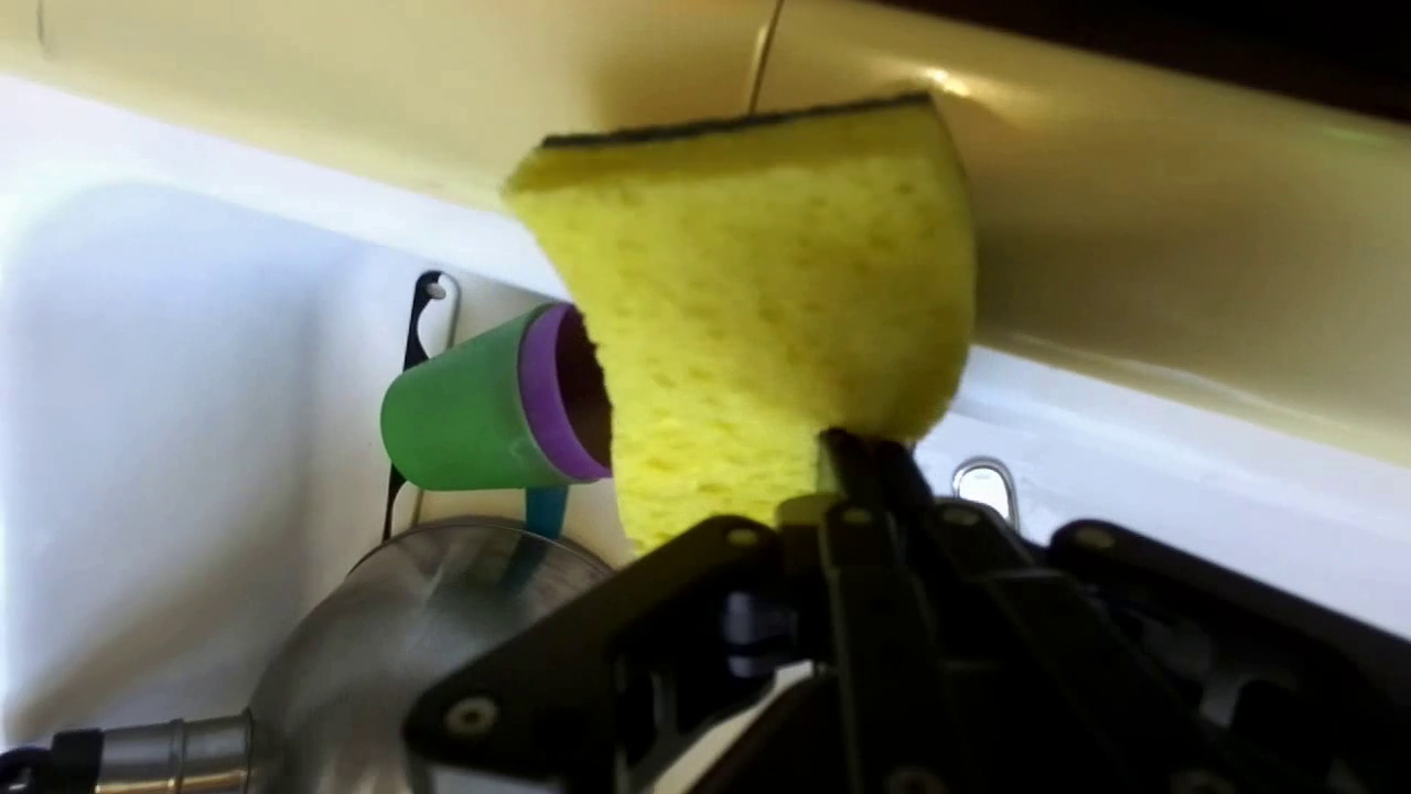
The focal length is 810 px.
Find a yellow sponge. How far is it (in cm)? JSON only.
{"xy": [760, 286], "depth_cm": 14.3}
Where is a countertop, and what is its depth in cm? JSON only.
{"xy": [1170, 208], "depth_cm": 14.2}
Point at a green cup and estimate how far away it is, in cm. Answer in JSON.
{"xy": [458, 419], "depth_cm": 31.4}
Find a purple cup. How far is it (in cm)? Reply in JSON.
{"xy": [538, 388], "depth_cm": 29.5}
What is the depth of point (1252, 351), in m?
0.145
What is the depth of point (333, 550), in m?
0.405
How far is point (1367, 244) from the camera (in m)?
0.136
